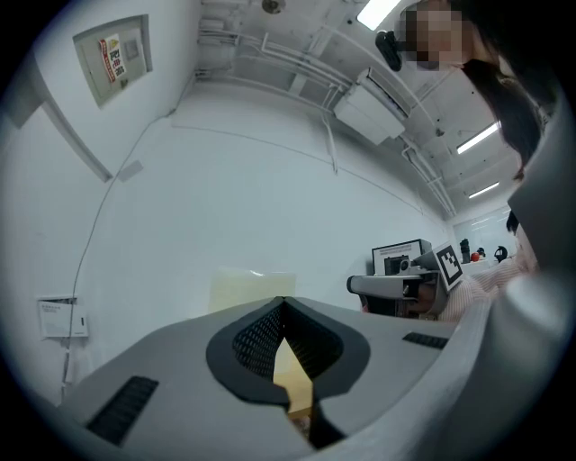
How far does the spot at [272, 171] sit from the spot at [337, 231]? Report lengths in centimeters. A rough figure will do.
74 cm
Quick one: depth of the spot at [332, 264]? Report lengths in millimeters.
1015 mm
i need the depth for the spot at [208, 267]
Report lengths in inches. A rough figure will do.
28 in
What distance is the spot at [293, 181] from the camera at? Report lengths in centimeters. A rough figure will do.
109 cm
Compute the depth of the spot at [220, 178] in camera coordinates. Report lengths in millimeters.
865 mm
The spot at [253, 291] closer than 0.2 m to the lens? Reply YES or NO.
NO
